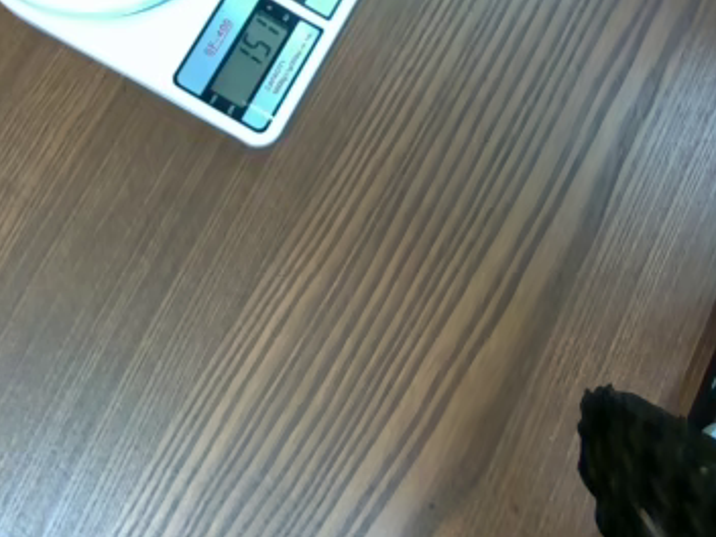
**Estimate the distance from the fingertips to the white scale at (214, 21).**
Approximately 28.1 cm

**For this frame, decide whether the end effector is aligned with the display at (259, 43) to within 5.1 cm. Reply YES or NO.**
YES

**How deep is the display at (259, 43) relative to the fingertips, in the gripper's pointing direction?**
Approximately 27.6 cm

